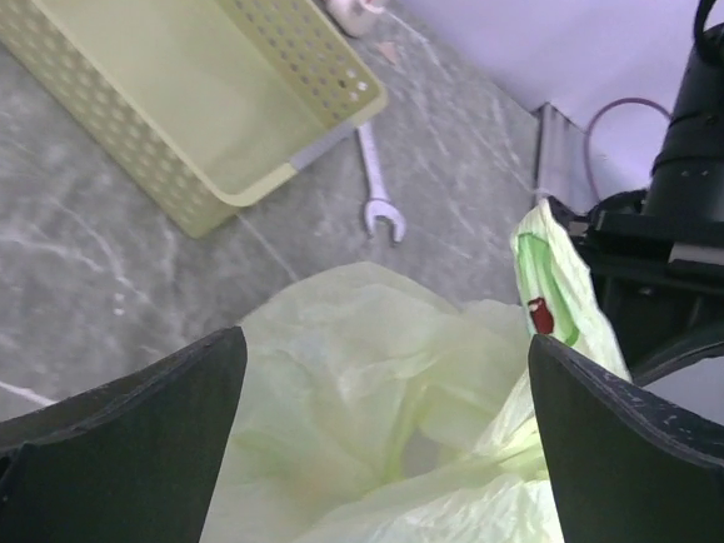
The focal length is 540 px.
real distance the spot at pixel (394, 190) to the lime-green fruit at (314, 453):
No lime-green fruit in this image
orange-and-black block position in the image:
No orange-and-black block visible
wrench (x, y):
(377, 202)
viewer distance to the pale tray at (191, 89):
477 millimetres
